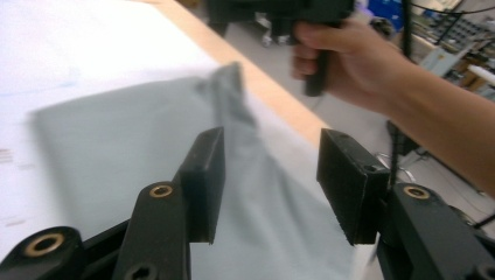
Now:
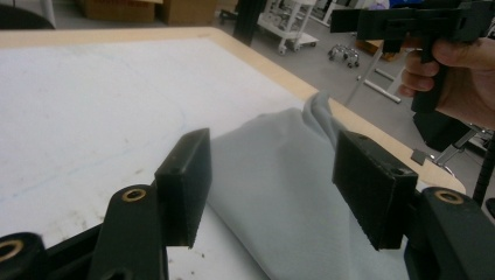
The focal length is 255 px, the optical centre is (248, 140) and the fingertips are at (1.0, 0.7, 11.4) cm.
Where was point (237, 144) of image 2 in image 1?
[112, 106]
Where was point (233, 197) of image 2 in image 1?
[78, 161]
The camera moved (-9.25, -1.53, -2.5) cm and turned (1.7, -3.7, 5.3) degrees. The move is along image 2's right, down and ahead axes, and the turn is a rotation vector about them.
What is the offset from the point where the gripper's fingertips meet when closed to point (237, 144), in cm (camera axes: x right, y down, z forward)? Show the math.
In image 1: (112, 106)
Lens distortion: small
With the camera's turn undone = (112, 106) rotated by (-1.7, 3.7, -5.3) degrees = (131, 126)
Shift in x = 131 − 237 = -106 px
Pixels from centre = 131 − 248 = -117 px
Depth = (focal length × move right − pixels from centre × move ahead) / shift = (255 × (-9.25) − (-117) × (-2.5)) / (-106) = (-2358.75 − 292.5) / (-106) = -2651.25 / (-106) = 25.0 cm
Right of the camera = (x − centre x) × depth / focal length = (237 − 248) × 25.0 / 255 = -1.1 cm
Down from the camera = (y − centre y) × depth / focal length = (144 − 140) × 25.0 / 255 = 0.4 cm
From the fingertips = (right, down, depth) − fingertips = (-1.1, 0.4, 25.0) − (1.0, 0.7, 11.4) = (-2.1, -0.3, 13.6) cm
Would closing now pinch that exact spot? no
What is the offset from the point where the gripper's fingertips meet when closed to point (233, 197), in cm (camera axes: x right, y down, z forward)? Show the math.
In image 1: (78, 161)
Lens distortion: small
With the camera's turn undone = (78, 161) rotated by (-1.7, 3.7, -5.3) degrees = (103, 182)
Shift in x = 103 − 233 = -130 px
Pixels from centre = 103 − 248 = -145 px
Depth = (focal length × move right − pixels from centre × move ahead) / shift = (255 × (-9.25) − (-145) × (-2.5)) / (-130) = (-2358.75 − 362.5) / (-130) = -2721.25 / (-130) = 20.9 cm
Right of the camera = (x − centre x) × depth / focal length = (233 − 248) × 20.9 / 255 = -1.2 cm
Down from the camera = (y − centre y) × depth / focal length = (197 − 140) × 20.9 / 255 = 4.7 cm
From the fingertips = (right, down, depth) − fingertips = (-1.2, 4.7, 20.9) − (1.0, 0.7, 11.4) = (-2.2, 4.0, 9.5) cm
Would closing now pinch that exact spot? no
